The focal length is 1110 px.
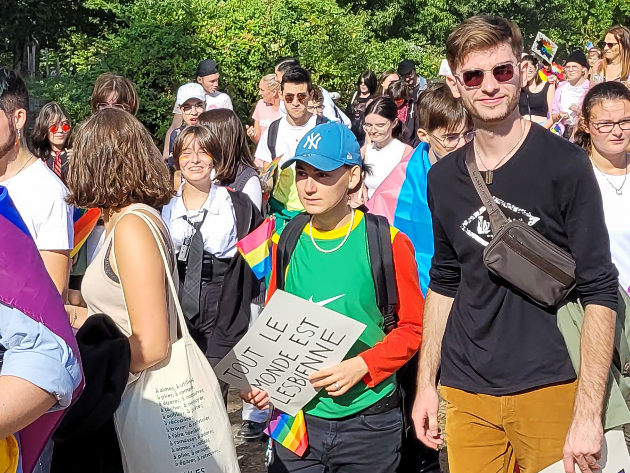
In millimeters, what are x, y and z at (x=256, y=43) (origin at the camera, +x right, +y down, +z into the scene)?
(-965, -3169, 18273)

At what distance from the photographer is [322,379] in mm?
4068

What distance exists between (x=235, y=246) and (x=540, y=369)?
247 centimetres

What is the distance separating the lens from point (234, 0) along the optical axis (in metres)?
19.2

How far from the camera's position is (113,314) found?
12.7ft

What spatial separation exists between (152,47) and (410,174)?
11.5 meters

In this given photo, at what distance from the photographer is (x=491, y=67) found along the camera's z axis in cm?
366

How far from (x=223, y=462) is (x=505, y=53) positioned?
5.48 ft

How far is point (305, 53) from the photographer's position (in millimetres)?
18938

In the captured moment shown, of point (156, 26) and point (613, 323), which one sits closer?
point (613, 323)

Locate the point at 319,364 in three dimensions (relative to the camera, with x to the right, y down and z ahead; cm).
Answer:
(2, 47, 413)

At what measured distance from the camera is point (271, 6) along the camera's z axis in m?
19.5

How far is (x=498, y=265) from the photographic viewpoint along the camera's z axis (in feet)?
11.7

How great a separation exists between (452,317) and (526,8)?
43971 millimetres

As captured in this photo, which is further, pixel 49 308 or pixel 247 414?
pixel 247 414

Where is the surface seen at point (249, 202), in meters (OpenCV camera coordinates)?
(-0.36, -0.18, 6.07)

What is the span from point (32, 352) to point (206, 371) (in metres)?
1.26

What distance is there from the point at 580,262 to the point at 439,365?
2.31ft

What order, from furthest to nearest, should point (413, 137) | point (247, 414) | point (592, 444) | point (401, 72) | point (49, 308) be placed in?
point (401, 72) > point (413, 137) > point (247, 414) > point (592, 444) > point (49, 308)

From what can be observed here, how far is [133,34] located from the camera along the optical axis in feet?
55.3

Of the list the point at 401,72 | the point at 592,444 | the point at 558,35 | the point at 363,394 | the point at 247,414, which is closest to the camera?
the point at 592,444

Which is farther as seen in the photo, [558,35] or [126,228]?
[558,35]

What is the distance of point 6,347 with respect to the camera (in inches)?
103
